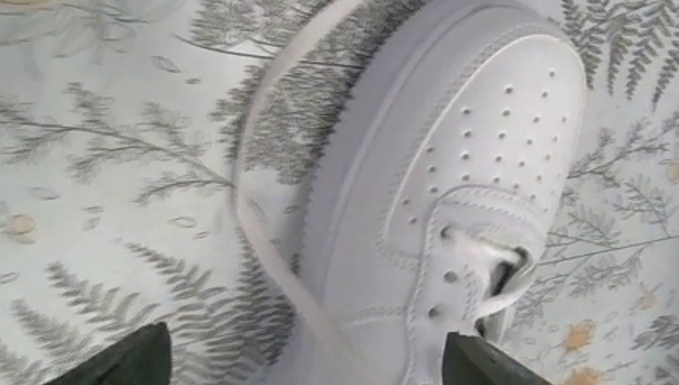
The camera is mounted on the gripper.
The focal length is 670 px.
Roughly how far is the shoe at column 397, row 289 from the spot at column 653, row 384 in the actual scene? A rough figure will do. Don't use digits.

Twenty-seven centimetres

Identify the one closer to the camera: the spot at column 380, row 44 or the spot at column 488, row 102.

The spot at column 488, row 102

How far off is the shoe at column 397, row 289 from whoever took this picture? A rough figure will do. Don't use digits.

Twenty-three centimetres

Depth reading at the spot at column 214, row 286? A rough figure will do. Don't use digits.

Twenty-seven centimetres

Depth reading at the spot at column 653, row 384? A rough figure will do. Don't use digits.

Forty-one centimetres

